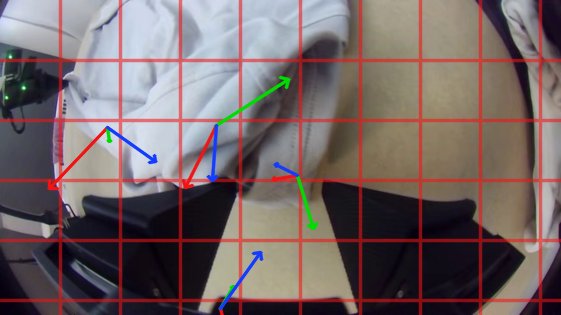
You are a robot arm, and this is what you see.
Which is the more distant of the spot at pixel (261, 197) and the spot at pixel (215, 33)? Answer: the spot at pixel (215, 33)
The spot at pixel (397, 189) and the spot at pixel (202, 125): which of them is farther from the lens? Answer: the spot at pixel (397, 189)
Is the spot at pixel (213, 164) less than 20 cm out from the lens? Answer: yep
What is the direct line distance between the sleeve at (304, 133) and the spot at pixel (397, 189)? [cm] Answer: ~7.5 cm
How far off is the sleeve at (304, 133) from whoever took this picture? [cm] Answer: ~10.0 cm
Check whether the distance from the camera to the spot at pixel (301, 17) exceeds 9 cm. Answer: yep
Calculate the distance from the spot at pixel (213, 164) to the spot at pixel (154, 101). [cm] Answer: ~6.5 cm
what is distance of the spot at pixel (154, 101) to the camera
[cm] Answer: ~11.3 cm
